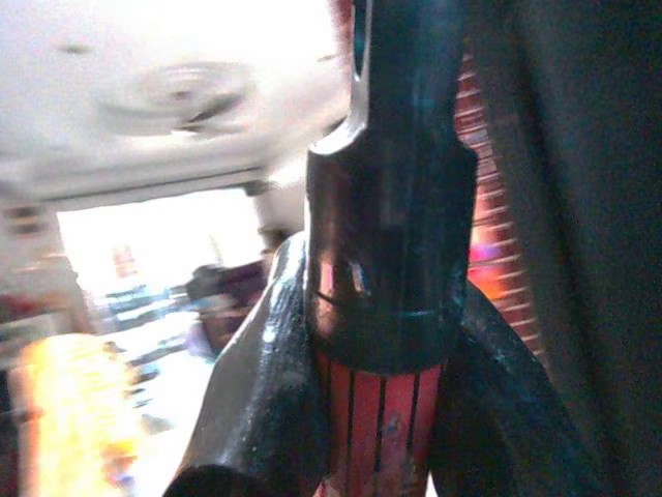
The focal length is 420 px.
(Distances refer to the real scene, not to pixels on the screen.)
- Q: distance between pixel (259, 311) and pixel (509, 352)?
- I get 0.038 m.
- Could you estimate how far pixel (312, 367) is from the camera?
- Approximately 0.060 m.
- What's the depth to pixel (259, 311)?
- Maybe 0.067 m.
